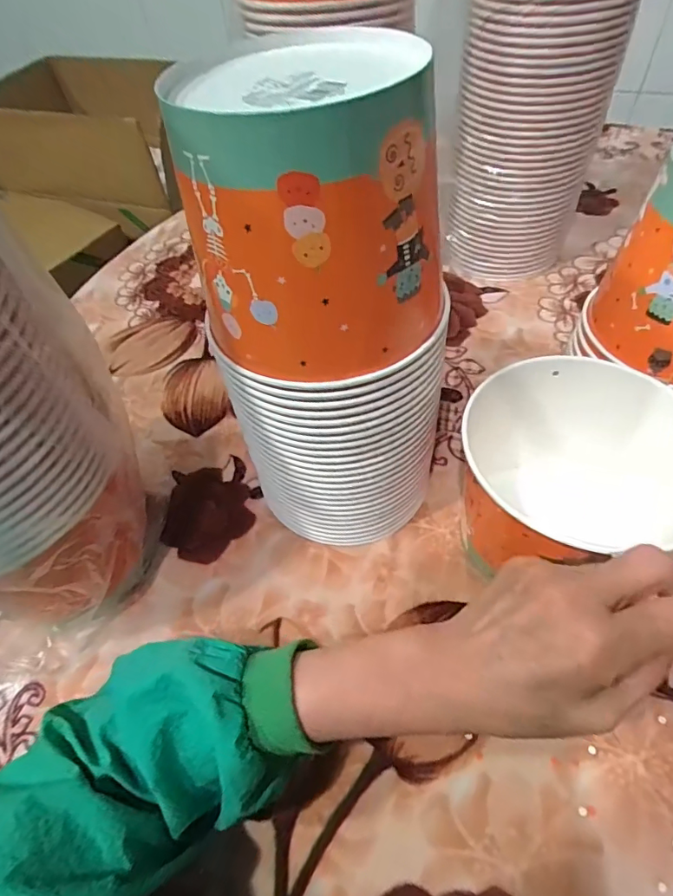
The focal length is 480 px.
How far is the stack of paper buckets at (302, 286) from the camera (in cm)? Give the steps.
Edge pixels: (282, 32), (390, 534)
Physical span ≈ 36.4 cm
Span in pixels = √((390 - 282)² + (534 - 32)²) = 513 px
Depth = focal length × physical span / span in pixels = 480 × 36.4 / 513 = 34.1 cm
